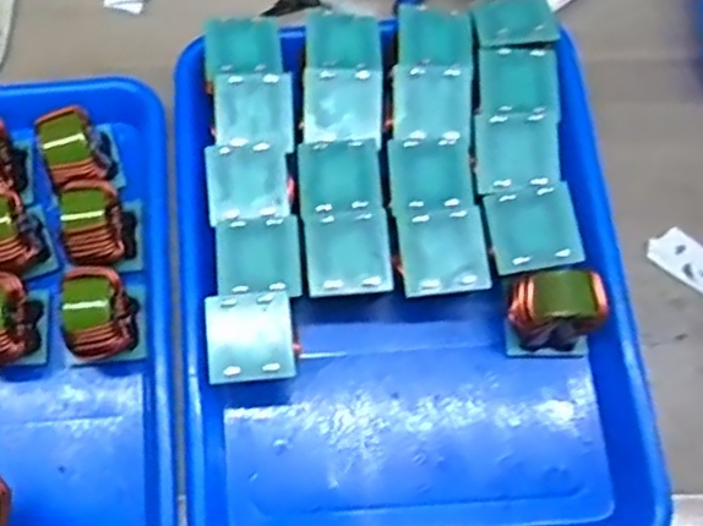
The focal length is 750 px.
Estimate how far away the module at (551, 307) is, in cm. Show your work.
Edges: (506, 312), (609, 312)
Real size: about 5.6 cm
Size in the image = 609 - 506 = 103 px
Depth = focal length * real size / size in the image = 750 * 5.6 / 103 = 40.8 cm
